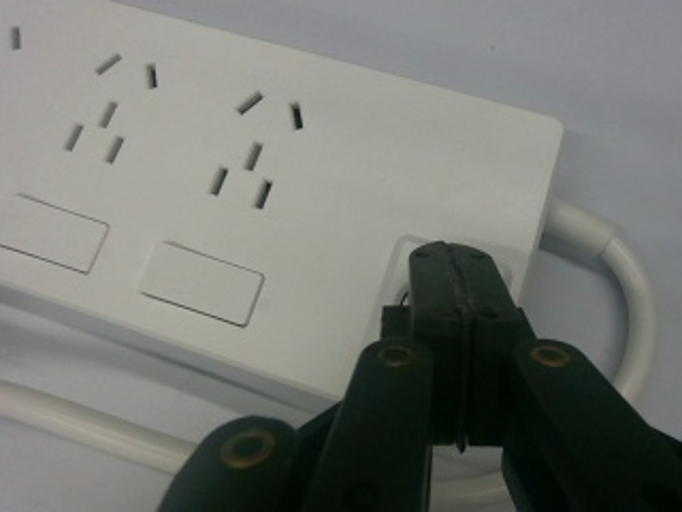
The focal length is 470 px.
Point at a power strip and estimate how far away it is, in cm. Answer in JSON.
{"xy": [207, 176], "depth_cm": 12.1}
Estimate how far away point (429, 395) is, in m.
0.063
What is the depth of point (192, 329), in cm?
11.2
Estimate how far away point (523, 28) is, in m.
0.152
